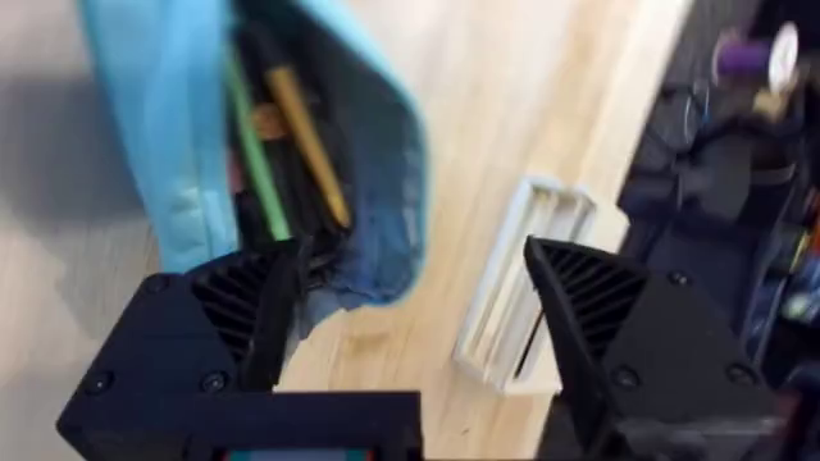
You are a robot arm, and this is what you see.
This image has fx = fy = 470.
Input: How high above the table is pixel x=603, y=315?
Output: It's 0.223 m up.
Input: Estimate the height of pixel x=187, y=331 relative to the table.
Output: It's 0.175 m up.
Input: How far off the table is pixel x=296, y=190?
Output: Its height is 0.033 m.
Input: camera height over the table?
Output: It's 0.275 m up.
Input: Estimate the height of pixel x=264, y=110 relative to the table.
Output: Its height is 0.035 m.
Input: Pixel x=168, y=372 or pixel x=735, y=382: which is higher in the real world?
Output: Pixel x=735, y=382 is higher.
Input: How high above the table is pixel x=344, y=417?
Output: Its height is 0.215 m.
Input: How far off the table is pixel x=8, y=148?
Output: Its height is 0.000 m.
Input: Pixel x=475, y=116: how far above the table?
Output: It's 0.000 m up.
